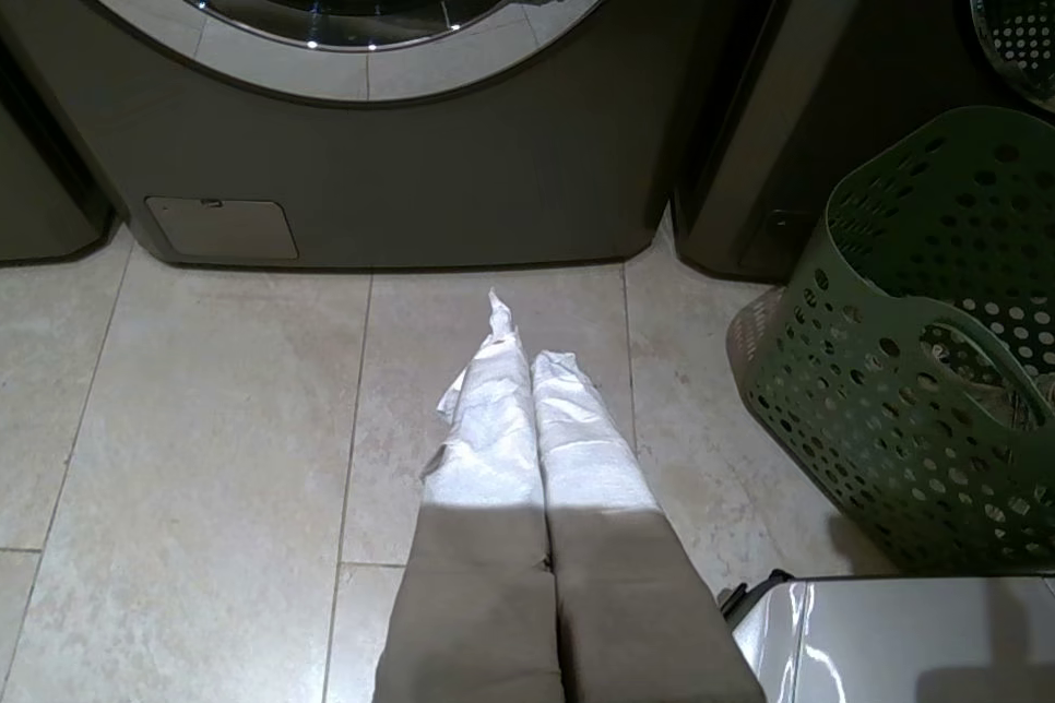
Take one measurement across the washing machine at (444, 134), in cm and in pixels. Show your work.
True size ≈ 64.3 cm
Opposite edges: (67, 134), (689, 134)
Size in the image = 689 - 67 = 622 px
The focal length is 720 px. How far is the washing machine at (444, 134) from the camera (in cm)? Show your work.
Depth = focal length * true size / size in the image = 720 * 64.3 / 622 = 74.4 cm
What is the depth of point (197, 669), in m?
0.732
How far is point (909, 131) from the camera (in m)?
0.682
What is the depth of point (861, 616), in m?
0.513
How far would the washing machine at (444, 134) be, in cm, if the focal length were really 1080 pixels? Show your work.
Depth = focal length * true size / size in the image = 1080 * 64.3 / 622 = 111.6 cm
